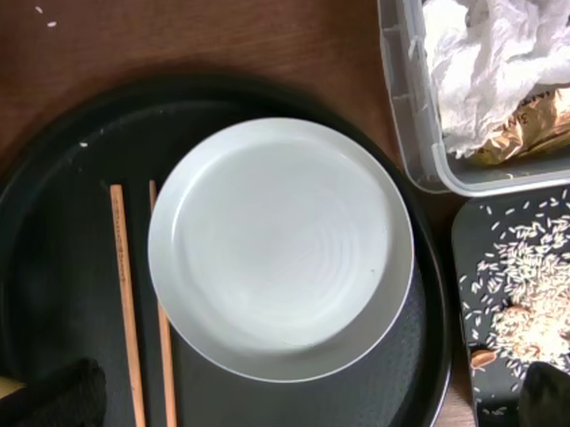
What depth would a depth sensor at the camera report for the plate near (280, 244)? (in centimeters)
32.7 cm
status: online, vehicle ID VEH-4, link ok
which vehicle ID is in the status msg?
The vehicle ID is VEH-4.
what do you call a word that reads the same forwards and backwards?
It's called a palindrome.
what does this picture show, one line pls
A top-down view of a tabletop with a white dish and two thin wooden sticks on a round black tray, next to a clear plastic bin and a dark tray of pale grains.
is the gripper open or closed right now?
Looks open, fingers apart
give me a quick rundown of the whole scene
A round black tray on a dark brown wooden surface holds a white round dish and a pair of wooden sticks that look like chopsticks. To the right there's a clear plastic bin with crumpled white material and something gold and shiny, and below it a dark tray with scattered rice-like grains and a few brown pieces. Dark gripper fingers show at the lower corners.
